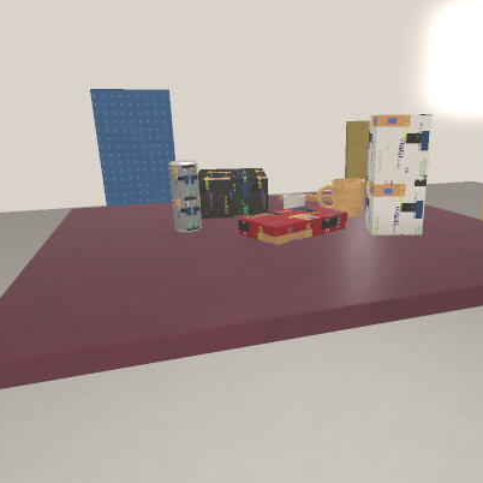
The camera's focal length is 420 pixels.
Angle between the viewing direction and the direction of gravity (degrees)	75°
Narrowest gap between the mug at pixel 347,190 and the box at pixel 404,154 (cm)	7.5 centimetres
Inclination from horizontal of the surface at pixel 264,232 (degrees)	89°
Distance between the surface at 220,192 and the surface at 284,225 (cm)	25.7 centimetres
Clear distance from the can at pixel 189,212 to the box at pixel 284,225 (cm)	8.5 centimetres
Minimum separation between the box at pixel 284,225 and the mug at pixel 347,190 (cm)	3.3 centimetres
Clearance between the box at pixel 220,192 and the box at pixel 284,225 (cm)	8.5 centimetres
